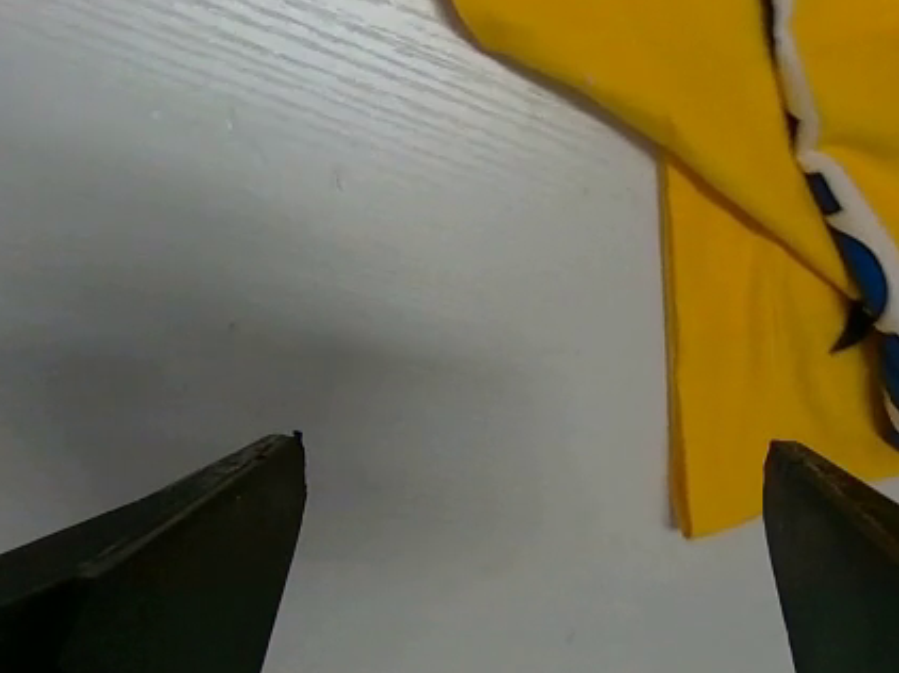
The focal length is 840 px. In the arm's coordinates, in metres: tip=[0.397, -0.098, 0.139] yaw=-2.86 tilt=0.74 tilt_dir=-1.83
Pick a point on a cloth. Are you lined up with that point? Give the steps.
Cloth: at (885, 54)
Spot straight below the gripper: (377, 323)
Error right in the image: about 0.169 m
Error up in the image: about 0.081 m
Image right, in the arm's axes = (cos(yaw), sin(yaw)) = (cos(-2.86), sin(-2.86)) = (-0.961, -0.278)
Image up, in the arm's axes = (-sin(yaw), cos(yaw)) = (0.278, -0.961)
Move = error right * image right + error up * image up = 0.169 * (-0.961, -0.278) + 0.081 * (0.278, -0.961) = (-0.140, -0.125) m
Goal = tip + move = (0.397, -0.098) + (-0.140, -0.125) = (0.257, -0.223) m
Length of the move = sqrt((-0.140)^2 + (-0.125)^2) = 0.188 m
Lined up (within 0.02 m)? 0.188 >= 0.02, so no
